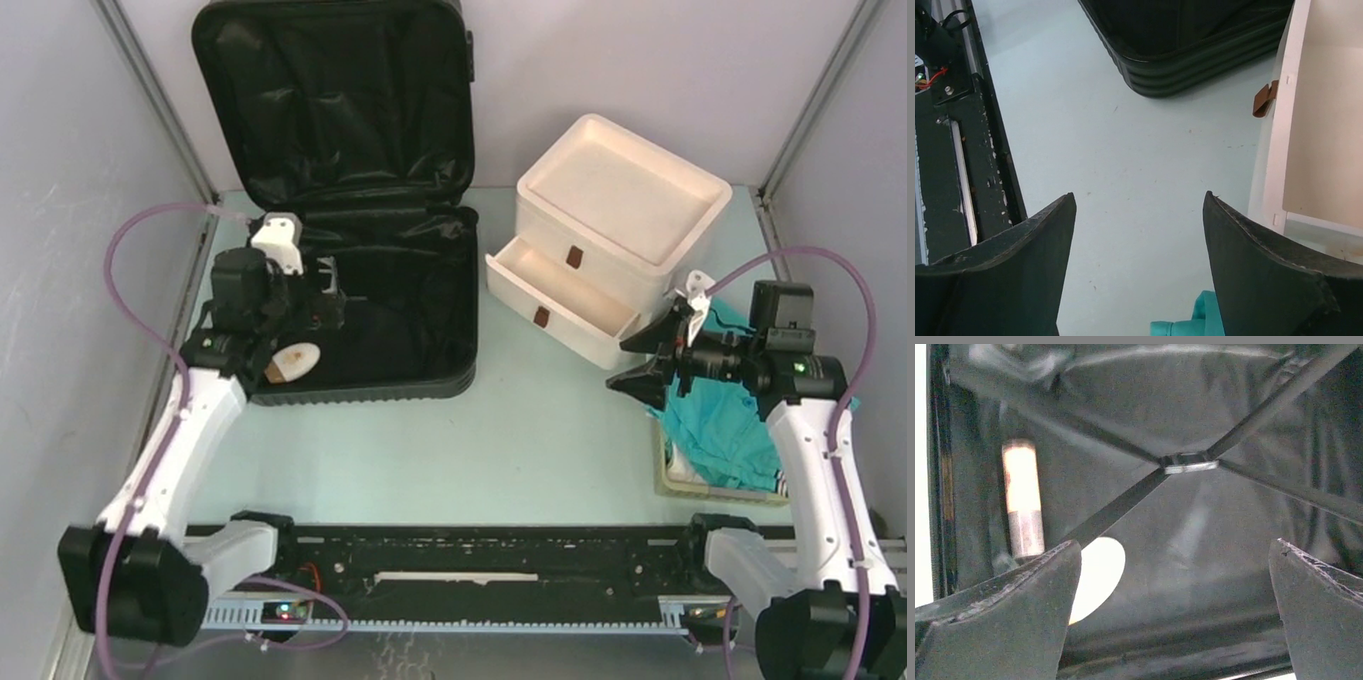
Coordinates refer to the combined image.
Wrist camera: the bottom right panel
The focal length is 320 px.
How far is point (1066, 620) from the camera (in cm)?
12.7
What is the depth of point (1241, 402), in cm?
38.3
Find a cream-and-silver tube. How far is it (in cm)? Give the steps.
Location: (1023, 511)
Edges: (1017, 441), (1028, 556)
Span in the image = sqrt((1028 - 1017)^2 + (556 - 441)^2) = 116 px
Real span ≈ 11.7 cm
Distance = focal length * real span / span in the image = 320 * 11.7 / 116 = 32.3 cm
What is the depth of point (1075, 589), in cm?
14.0
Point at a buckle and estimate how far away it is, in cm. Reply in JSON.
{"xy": [1188, 464], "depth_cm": 26.8}
